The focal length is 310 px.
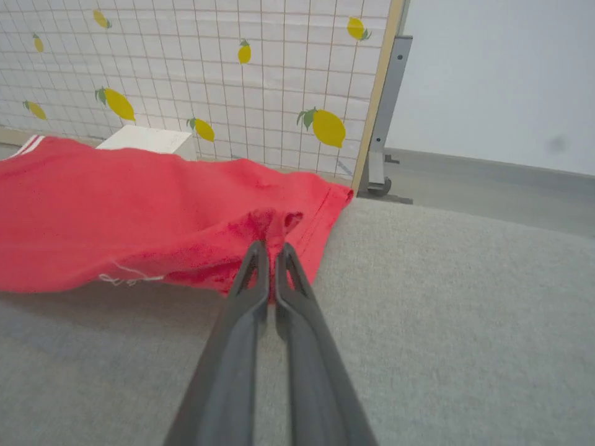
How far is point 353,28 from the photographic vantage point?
0.600 m

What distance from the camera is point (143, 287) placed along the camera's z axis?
20.5 centimetres

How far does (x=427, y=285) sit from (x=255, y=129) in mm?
653

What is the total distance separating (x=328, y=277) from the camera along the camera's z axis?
23.0 cm

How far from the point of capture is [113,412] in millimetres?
149

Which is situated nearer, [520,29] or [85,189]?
[85,189]

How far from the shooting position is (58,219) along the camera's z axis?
217 millimetres

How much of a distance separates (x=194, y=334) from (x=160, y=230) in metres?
0.079

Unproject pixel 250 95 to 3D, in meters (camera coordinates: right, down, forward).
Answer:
(-0.110, -0.305, 0.725)

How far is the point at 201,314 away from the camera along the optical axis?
19.4 cm

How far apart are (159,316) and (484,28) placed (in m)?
0.871

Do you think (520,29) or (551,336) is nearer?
(551,336)

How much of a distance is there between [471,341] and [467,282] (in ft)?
0.166

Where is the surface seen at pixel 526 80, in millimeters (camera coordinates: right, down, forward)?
(533, -334, 763)

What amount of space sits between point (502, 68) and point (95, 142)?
114.6 cm

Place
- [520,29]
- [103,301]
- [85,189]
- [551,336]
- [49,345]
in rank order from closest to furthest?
[49,345]
[103,301]
[551,336]
[85,189]
[520,29]

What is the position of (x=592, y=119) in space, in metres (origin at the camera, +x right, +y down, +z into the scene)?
(0.711, -0.251, 0.794)

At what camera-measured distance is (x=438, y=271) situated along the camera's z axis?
9.75 inches

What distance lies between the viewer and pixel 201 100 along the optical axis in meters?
0.757

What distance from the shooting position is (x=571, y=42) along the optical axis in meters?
0.698

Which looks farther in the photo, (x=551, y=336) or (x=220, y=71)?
(x=220, y=71)

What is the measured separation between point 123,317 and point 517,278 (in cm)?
28.6

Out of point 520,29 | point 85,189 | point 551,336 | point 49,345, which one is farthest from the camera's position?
point 520,29
